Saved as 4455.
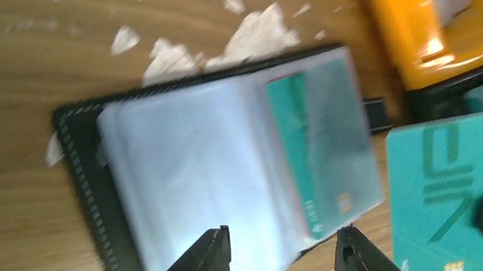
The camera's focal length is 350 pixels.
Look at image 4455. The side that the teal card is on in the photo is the right.
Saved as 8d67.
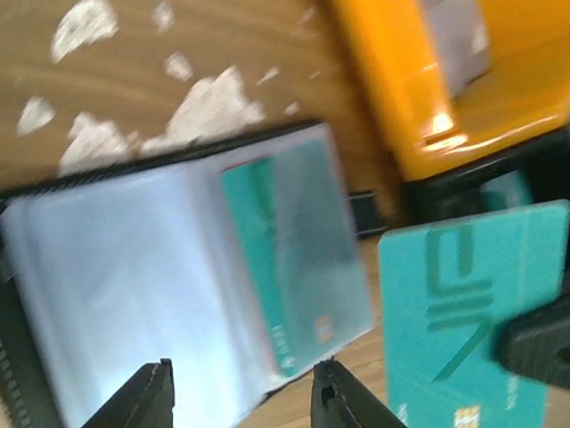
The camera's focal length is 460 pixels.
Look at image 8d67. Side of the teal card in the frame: right.
